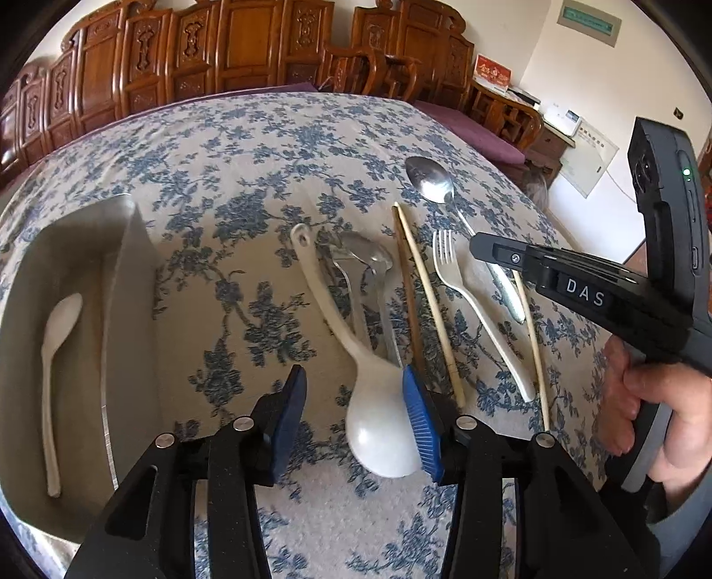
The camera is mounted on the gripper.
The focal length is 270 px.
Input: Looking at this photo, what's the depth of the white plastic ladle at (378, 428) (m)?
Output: roughly 0.116 m
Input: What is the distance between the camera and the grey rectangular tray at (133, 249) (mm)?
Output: roughly 119 mm
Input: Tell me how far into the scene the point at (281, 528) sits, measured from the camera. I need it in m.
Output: roughly 0.097 m
